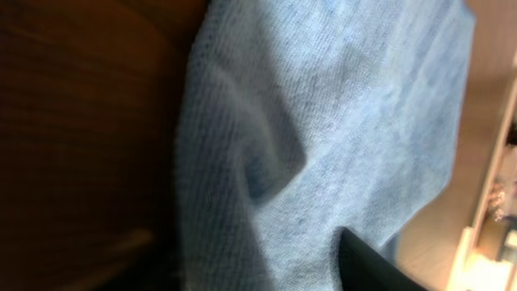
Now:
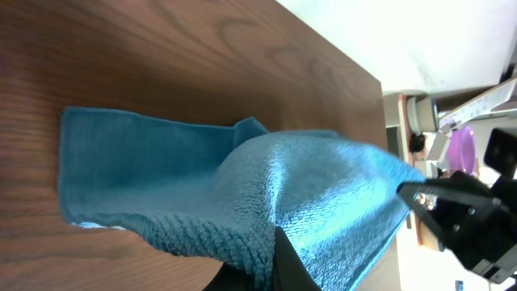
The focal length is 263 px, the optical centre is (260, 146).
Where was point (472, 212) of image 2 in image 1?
out of view
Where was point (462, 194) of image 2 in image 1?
out of view
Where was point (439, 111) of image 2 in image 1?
out of view
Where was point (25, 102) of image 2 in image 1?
out of view
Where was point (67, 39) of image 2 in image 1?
out of view
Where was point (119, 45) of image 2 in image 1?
out of view
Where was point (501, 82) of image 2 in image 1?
out of view
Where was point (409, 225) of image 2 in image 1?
[473, 224]
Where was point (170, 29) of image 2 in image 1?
out of view
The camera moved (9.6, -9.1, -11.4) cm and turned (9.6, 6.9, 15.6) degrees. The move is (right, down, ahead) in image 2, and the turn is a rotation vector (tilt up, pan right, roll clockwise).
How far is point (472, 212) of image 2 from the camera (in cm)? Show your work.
In image 1: out of view, so can't triangulate
Depth ≈ 24.2 cm
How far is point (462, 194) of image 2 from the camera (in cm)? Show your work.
In image 1: out of view, so can't triangulate
Depth ≈ 24.1 cm
